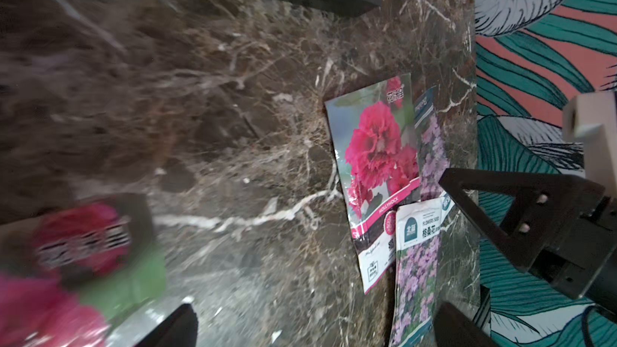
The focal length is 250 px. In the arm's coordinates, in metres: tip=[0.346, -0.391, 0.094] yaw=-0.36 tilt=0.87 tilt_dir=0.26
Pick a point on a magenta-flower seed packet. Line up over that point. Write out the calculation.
Magenta-flower seed packet: pixel (371, 116)
Spot straight below the gripper: (228, 266)
Offset right in the image: about 0.119 m
Offset up in the image: about 0.094 m
Image right, in the arm's axes = (cos(yaw), sin(yaw)) = (cos(-0.36), sin(-0.36)) = (0.936, -0.352)
Image up, in the arm's axes = (-sin(yaw), cos(yaw)) = (0.352, 0.936)
Move = offset right * image right + offset up * image up = 0.119 * (0.936, -0.352) + 0.094 * (0.352, 0.936) = (0.144, 0.046) m
Goal = tip + move = (0.346, -0.391) + (0.144, 0.046) = (0.490, -0.345) m
Distance to move = sqrt(0.144^2 + 0.046^2) = 0.151 m
Already lined up (within 0.02 m)? 0.151 >= 0.02, so no
